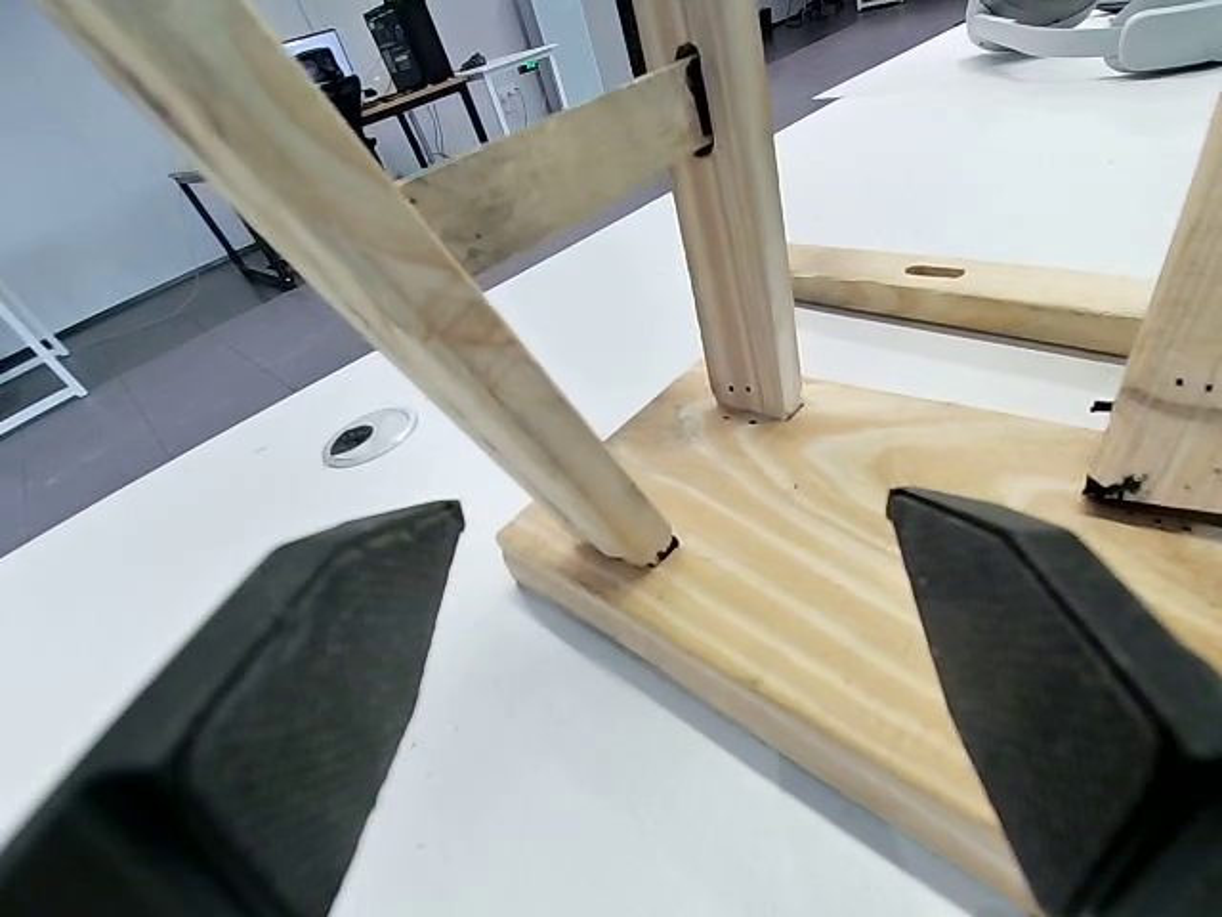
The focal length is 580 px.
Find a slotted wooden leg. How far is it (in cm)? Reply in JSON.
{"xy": [205, 65], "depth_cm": 9.1}
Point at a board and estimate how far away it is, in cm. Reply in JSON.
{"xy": [778, 612], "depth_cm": 17.2}
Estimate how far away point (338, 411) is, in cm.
39.4
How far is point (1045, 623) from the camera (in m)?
0.061
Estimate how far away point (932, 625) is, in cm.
8.5
